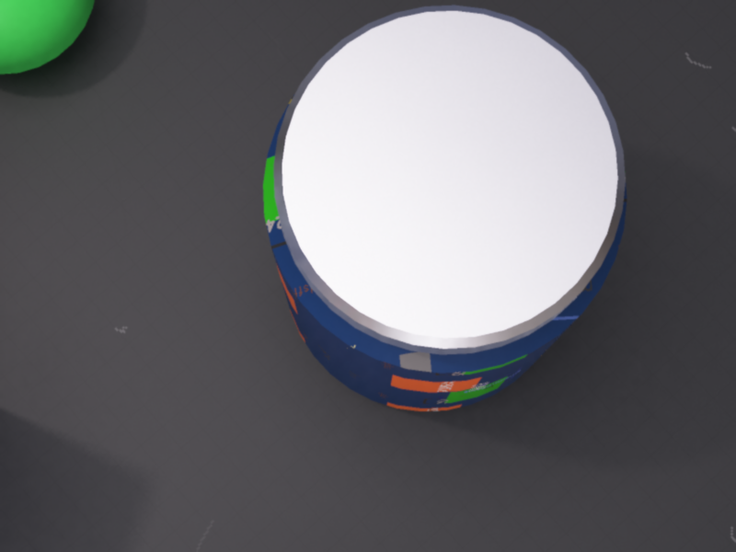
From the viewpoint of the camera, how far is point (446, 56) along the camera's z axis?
0.346 metres

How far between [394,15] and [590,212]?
6.1 cm

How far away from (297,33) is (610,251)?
0.528 ft

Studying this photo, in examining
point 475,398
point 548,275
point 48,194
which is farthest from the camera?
point 48,194

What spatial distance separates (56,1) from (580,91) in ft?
0.544

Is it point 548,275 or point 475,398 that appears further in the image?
point 475,398

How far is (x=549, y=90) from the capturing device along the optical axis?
1.130ft

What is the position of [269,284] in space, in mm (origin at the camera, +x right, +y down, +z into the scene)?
(-29, 3, 469)

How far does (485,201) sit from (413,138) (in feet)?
0.068

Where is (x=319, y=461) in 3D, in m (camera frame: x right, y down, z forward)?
(-0.014, 0.054, 0.460)

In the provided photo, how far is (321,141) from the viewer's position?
1.123ft

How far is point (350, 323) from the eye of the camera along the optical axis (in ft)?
1.140

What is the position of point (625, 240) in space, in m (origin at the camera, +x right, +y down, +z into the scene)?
(0.076, -0.011, 0.471)

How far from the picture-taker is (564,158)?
1.122 ft

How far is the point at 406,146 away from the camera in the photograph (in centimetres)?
34.2

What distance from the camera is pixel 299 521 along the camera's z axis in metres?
0.457

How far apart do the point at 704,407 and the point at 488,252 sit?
0.495ft

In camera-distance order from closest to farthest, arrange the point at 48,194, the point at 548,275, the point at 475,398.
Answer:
the point at 548,275 < the point at 475,398 < the point at 48,194

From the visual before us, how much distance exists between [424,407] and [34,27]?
5.93 inches

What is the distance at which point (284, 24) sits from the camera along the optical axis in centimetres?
48.2

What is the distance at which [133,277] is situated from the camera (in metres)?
0.469
